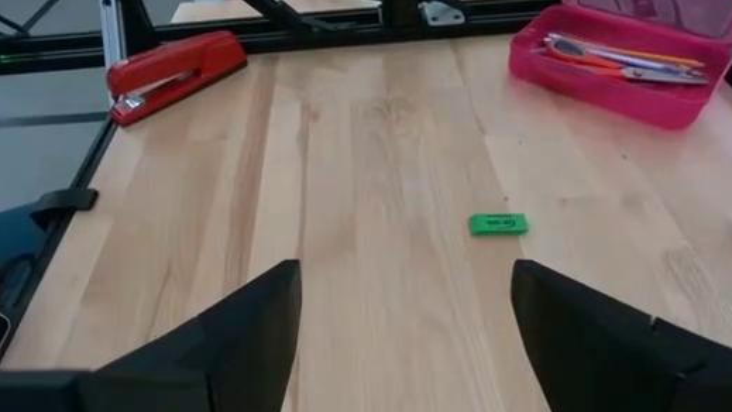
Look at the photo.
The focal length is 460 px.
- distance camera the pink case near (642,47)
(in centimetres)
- The pink case near (642,47) sits about 56.0 cm away.
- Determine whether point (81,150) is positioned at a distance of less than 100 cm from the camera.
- yes
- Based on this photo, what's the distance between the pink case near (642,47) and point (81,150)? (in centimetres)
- About 70.1 cm.
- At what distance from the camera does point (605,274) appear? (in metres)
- 0.368 m, roughly.
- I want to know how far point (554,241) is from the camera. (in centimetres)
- Close to 39.3 cm.
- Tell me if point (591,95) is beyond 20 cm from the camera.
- yes
